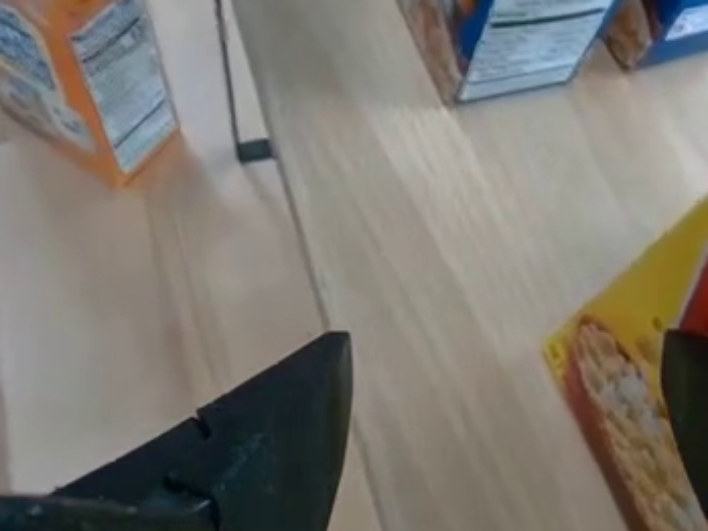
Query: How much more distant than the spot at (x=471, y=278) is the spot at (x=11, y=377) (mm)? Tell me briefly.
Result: Close to 129 millimeters.
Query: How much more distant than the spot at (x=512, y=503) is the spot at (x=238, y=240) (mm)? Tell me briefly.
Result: Close to 181 millimeters.
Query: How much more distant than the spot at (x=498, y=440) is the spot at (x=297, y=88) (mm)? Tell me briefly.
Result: Close to 34 millimeters.
